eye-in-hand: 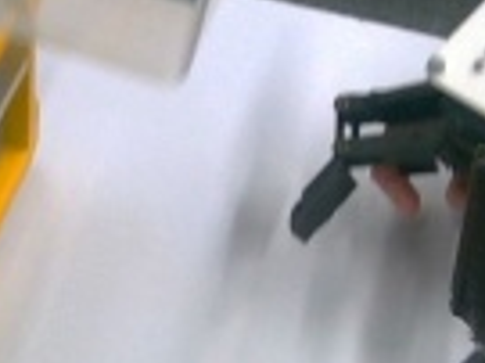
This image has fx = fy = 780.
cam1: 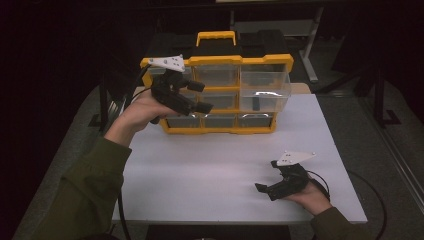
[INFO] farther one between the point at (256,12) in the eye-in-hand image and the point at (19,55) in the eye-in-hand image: The point at (256,12) in the eye-in-hand image.
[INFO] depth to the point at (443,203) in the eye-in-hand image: 48.5 centimeters.
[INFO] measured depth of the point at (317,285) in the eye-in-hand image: 42.9 centimeters.
